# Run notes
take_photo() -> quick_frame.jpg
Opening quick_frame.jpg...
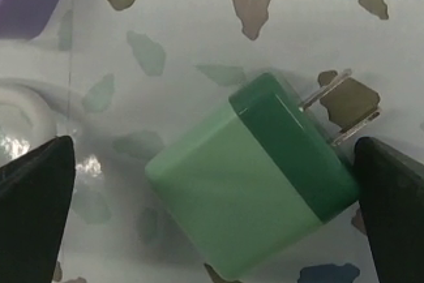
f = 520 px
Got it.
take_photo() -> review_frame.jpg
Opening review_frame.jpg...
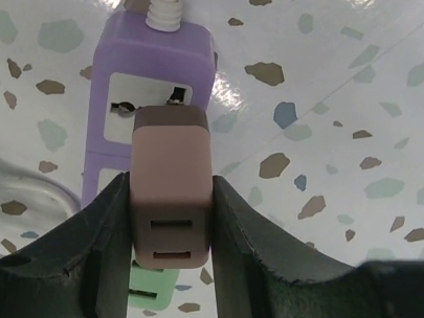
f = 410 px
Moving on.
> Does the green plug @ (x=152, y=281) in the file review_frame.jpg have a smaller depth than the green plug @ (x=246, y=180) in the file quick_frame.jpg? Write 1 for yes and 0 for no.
0
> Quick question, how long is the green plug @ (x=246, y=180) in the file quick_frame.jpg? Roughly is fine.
7 centimeters
